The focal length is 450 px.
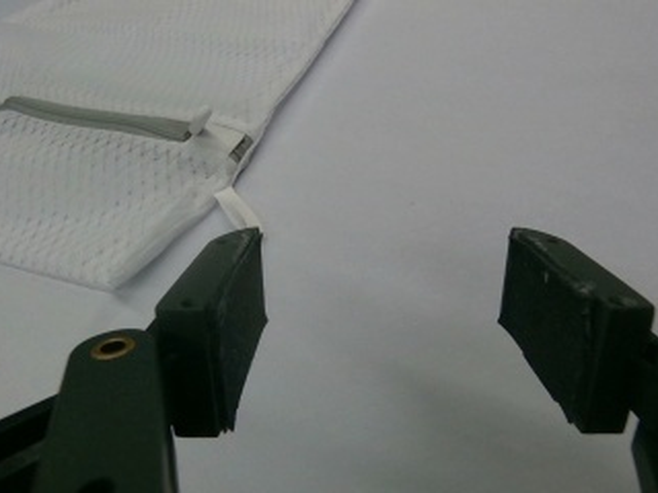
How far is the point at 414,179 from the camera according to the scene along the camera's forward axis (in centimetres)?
19.1

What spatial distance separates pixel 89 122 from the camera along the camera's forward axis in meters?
0.27

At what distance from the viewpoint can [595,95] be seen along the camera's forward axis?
0.20 metres

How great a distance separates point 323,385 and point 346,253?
0.05 metres

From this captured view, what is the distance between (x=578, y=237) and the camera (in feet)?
0.51

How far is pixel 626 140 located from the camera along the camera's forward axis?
7.16 inches

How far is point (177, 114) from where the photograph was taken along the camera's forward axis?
255 mm

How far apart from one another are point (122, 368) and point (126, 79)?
0.28 meters

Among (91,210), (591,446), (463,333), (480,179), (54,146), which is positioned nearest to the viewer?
(591,446)

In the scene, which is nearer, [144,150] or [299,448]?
[299,448]

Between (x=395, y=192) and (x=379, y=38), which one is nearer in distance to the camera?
(x=395, y=192)

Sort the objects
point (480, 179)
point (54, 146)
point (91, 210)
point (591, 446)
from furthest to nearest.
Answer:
point (54, 146)
point (91, 210)
point (480, 179)
point (591, 446)

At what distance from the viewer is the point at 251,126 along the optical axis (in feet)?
0.78

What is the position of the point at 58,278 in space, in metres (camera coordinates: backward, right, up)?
(-0.192, -0.111, -0.013)

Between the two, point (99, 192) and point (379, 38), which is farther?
point (379, 38)

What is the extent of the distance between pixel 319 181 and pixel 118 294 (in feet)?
0.31

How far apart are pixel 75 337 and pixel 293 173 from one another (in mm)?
109

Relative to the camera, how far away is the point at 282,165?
21.4 cm

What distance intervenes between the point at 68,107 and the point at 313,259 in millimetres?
209

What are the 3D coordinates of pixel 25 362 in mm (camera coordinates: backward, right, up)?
(-168, -109, -42)

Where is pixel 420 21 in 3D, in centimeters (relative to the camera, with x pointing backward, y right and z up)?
(-28.4, 5.9, 14.5)

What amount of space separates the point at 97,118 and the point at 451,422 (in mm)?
254

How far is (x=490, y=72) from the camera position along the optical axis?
0.763 feet
